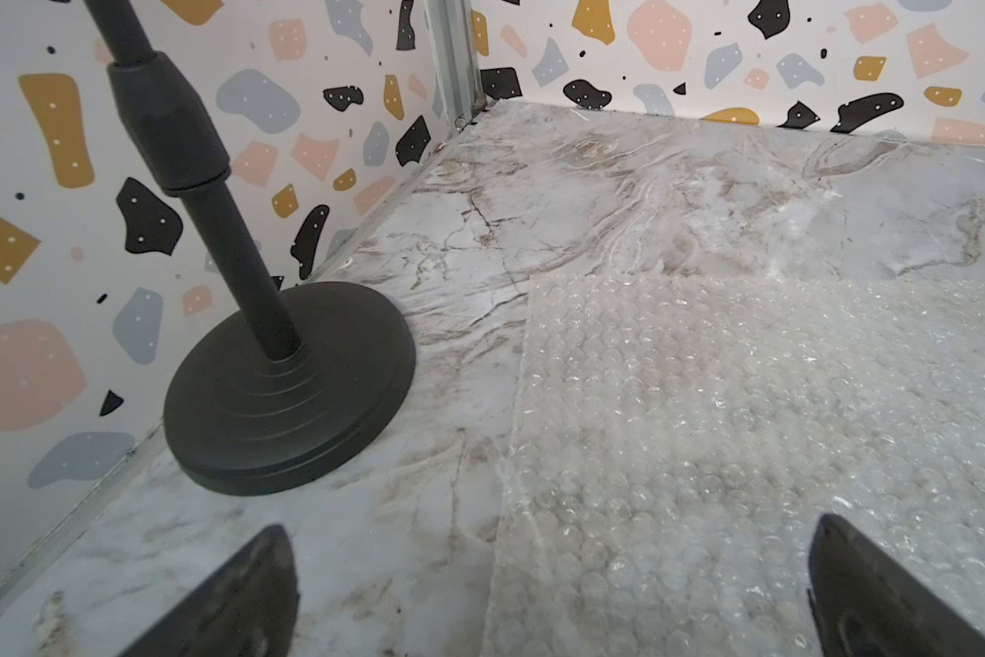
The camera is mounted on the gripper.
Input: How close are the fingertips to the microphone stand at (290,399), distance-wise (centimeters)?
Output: roughly 18.6 cm
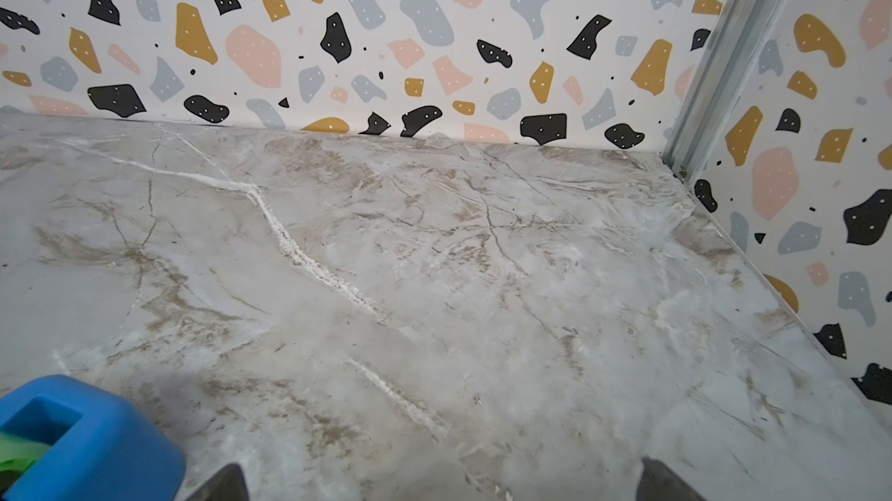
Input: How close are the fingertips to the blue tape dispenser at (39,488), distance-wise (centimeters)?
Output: roughly 12.8 cm
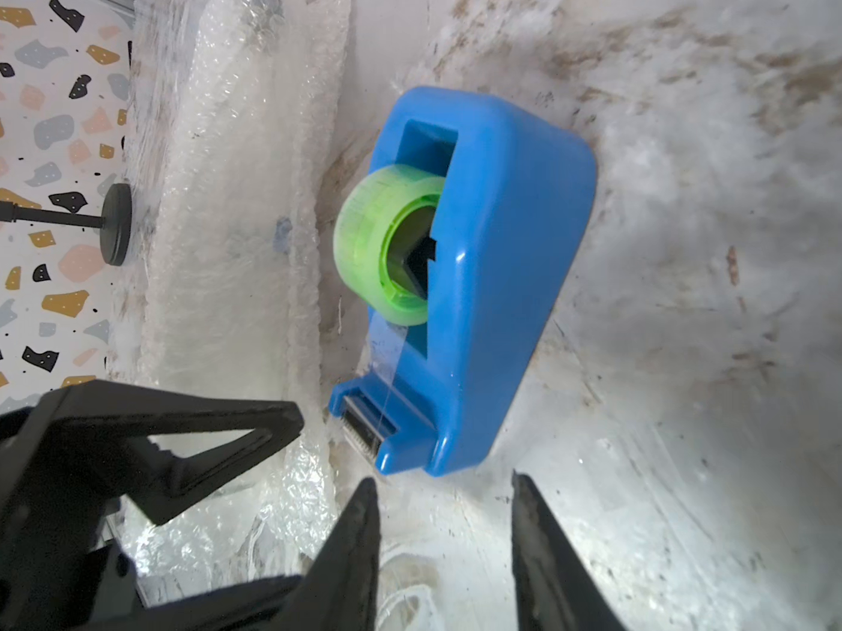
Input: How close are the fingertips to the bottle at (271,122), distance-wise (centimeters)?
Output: roughly 20.1 cm
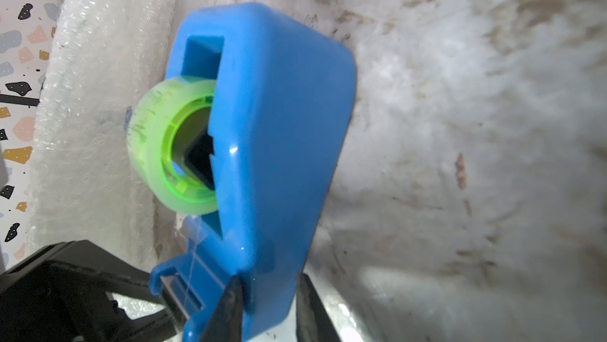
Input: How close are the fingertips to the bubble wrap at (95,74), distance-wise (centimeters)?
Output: roughly 18.2 cm
